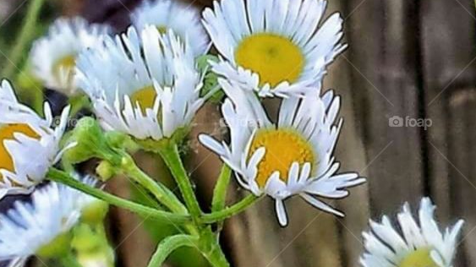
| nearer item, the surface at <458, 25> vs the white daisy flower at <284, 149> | white daisy flower at <284, 149> |
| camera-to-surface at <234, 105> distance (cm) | 15.5 |
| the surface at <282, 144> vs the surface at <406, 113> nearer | surface at <282, 144> |
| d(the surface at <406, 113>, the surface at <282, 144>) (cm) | 4.4 |
